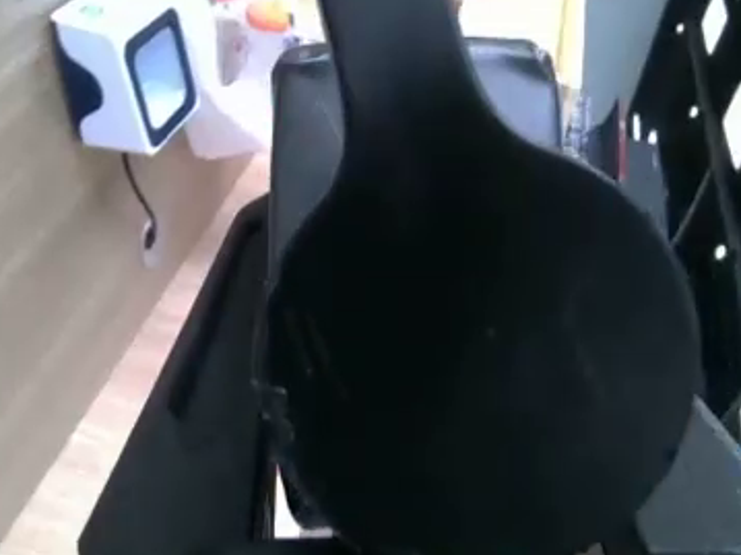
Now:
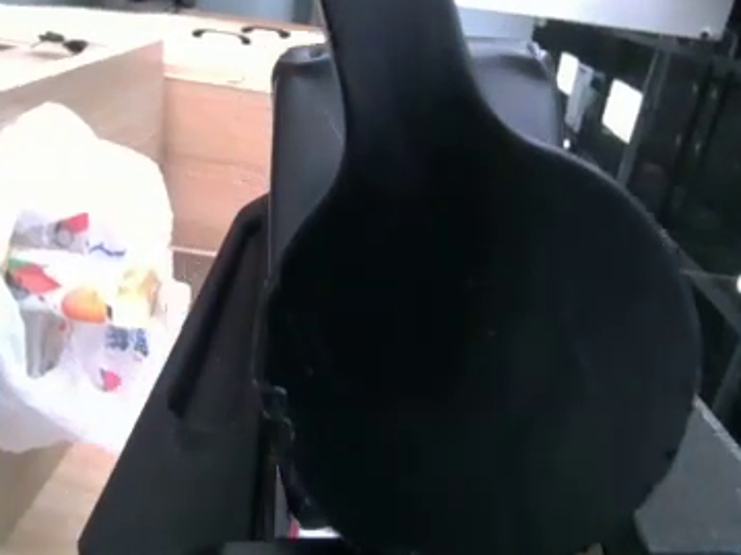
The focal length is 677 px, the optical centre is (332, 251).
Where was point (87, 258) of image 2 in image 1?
out of view
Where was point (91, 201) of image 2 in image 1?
out of view
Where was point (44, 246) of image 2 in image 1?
out of view
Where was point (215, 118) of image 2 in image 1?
out of view
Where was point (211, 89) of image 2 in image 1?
out of view
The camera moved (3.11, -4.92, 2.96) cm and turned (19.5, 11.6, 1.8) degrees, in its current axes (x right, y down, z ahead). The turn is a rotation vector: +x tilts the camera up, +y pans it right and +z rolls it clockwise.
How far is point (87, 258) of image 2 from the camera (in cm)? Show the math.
Same point in image 1: out of view, so can't triangulate
Depth ≈ 62.8 cm
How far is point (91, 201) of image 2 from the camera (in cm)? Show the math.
Same point in image 1: out of view, so can't triangulate
Depth ≈ 62.7 cm
